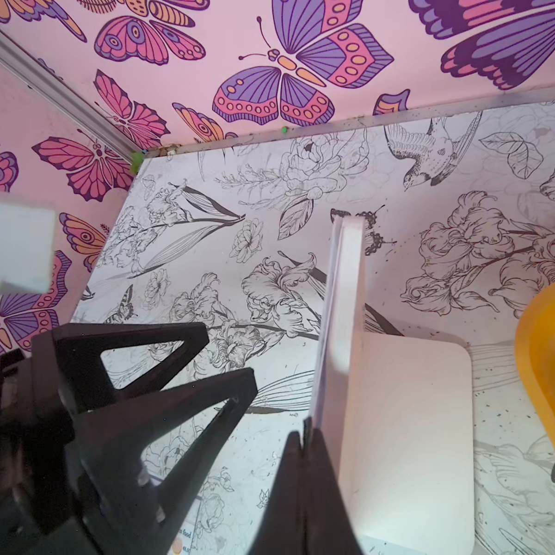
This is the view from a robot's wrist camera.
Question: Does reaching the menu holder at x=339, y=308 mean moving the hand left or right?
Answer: From what I can see, right.

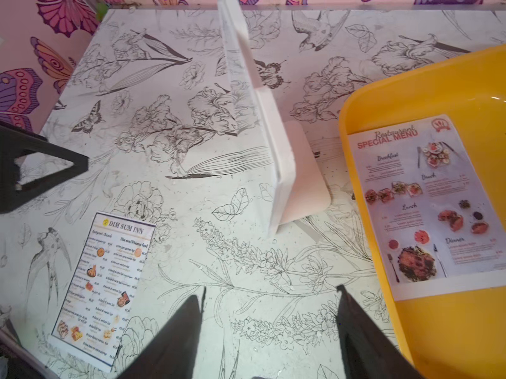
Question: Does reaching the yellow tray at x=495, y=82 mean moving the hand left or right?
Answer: From what I can see, right.

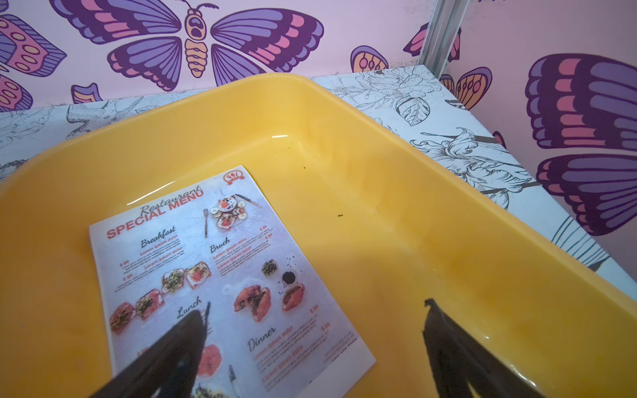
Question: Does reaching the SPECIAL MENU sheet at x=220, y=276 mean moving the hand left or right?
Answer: From what I can see, left.

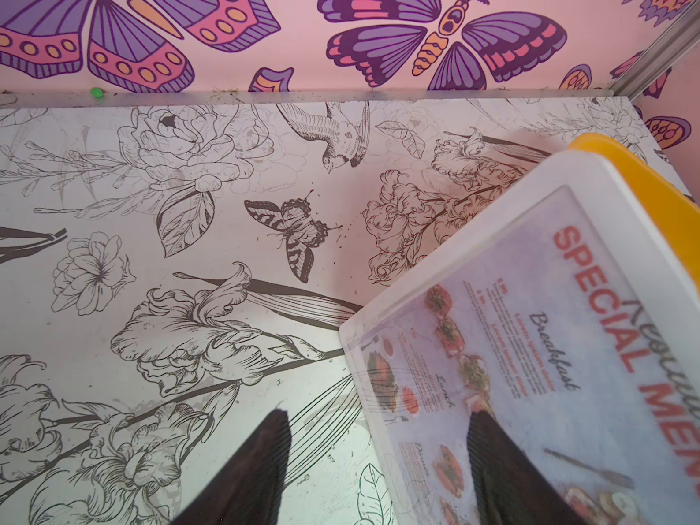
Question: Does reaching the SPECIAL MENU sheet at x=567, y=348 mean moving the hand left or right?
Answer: From what I can see, right.

